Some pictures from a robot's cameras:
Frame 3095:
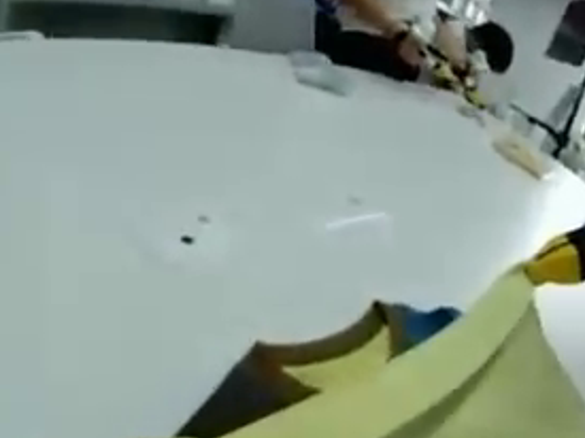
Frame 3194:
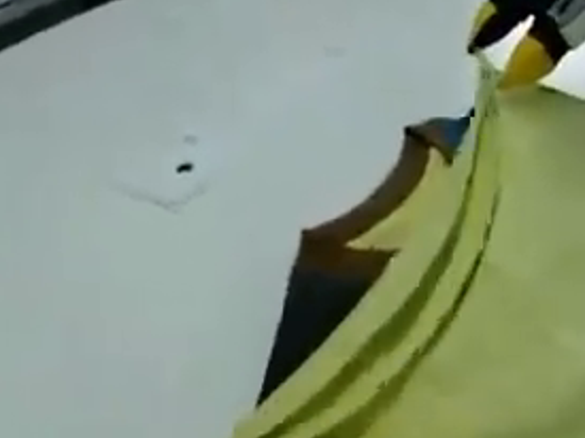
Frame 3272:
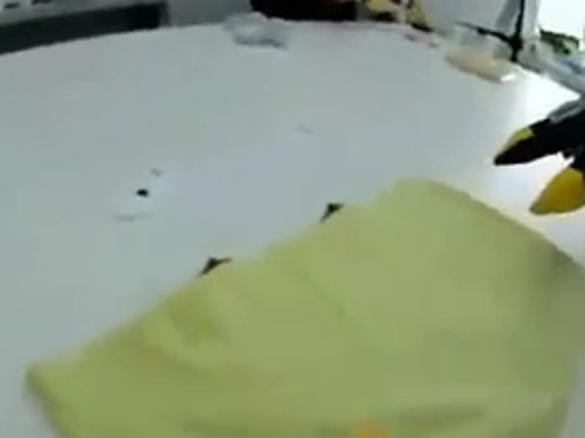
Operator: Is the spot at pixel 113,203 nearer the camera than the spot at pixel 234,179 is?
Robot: Yes.
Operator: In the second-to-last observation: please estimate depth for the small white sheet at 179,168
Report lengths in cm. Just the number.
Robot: 27.5
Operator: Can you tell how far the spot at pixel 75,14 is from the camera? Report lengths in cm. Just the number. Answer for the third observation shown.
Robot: 212.7
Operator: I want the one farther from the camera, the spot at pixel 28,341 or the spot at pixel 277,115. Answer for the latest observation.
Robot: spot at pixel 277,115
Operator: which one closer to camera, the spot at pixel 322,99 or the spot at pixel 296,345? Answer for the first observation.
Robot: spot at pixel 296,345
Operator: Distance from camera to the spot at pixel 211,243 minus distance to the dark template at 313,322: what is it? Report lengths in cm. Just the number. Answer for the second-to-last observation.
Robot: 4.6
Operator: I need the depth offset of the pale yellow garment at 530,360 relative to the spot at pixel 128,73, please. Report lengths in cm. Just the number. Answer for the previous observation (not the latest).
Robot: -27.7
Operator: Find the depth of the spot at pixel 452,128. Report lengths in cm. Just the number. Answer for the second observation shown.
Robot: 28.7
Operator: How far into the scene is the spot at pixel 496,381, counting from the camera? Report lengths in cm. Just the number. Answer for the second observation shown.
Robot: 14.6
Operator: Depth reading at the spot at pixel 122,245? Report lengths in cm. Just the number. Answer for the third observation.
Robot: 27.5
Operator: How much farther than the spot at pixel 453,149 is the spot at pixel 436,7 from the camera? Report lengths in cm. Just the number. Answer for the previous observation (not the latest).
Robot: 30.8
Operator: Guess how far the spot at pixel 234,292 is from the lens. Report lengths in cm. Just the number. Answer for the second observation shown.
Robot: 19.5
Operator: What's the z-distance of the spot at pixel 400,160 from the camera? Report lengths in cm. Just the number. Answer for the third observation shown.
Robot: 48.3
